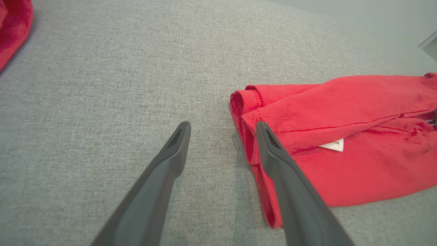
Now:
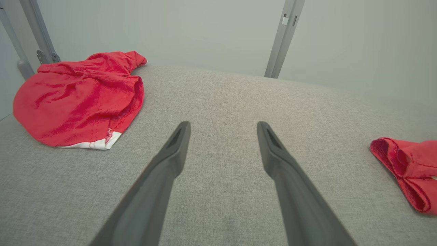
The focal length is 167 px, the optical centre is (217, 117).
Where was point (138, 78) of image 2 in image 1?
out of view
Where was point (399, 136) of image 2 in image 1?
[384, 73]
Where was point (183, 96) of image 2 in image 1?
[105, 14]
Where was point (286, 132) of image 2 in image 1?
[258, 69]
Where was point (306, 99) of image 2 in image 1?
[285, 24]
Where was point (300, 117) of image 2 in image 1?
[278, 47]
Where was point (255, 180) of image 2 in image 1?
[212, 139]
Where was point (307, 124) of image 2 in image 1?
[285, 57]
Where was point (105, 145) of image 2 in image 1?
out of view
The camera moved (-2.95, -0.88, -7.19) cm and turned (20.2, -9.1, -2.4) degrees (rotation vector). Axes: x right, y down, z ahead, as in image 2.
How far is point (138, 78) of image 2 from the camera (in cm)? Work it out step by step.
Match in image 1: out of view, so can't triangulate
Estimated depth ≈ 27.7 cm
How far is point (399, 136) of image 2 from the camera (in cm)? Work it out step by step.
Match in image 1: (384, 73)
Lens distortion: too large to triangulate
Estimated depth ≈ 28.2 cm
